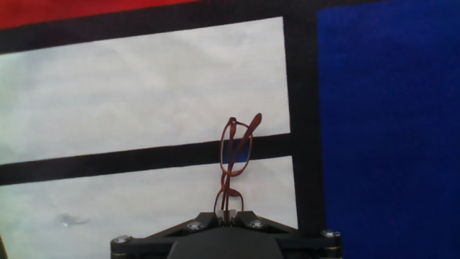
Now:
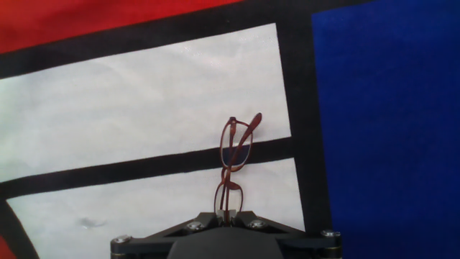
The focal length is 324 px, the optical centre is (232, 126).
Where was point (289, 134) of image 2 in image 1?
[288, 131]
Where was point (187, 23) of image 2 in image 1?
[197, 11]
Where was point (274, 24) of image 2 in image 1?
[281, 18]
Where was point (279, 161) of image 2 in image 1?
[276, 158]
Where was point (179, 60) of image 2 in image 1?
[185, 47]
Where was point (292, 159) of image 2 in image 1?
[289, 157]
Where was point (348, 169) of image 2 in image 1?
[346, 170]
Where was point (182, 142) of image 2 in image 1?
[180, 133]
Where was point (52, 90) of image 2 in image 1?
[51, 70]
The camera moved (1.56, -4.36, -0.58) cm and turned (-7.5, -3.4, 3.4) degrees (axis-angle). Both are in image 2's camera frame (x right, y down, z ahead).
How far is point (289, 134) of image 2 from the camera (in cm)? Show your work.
Same point in image 1: (288, 131)
Lens distortion: small
Corrected for the turn = (288, 131) rotated by (7.5, 3.4, -3.4) degrees = (307, 84)
Parallax in y = 84 - 134 = -50 px
Pixels from centre = 84 - 126 = -42 px
Depth = (focal length * move down - pixels from centre * move ahead) / parallax = (324 * (-4.36) - (-42) * (-0.58)) / (-50) = (-1412.64 - 24.36) / (-50) = -1437 / (-50) = 28.7 cm
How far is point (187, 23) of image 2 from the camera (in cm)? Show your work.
Same point in image 1: (197, 11)
Lens distortion: small
Corrected for the turn = (197, 11) rotated by (7.5, 3.4, -3.4) degrees = (207, -37)
Parallax in y = -37 - 23 = -60 px
Pixels from centre = -37 - 126 = -163 px
Depth = (focal length * move down - pixels from centre * move ahead) / parallax = (324 * (-4.36) - (-163) * (-0.58)) / (-60) = (-1412.64 - 94.54) / (-60) = -1507.18 / (-60) = 25.1 cm
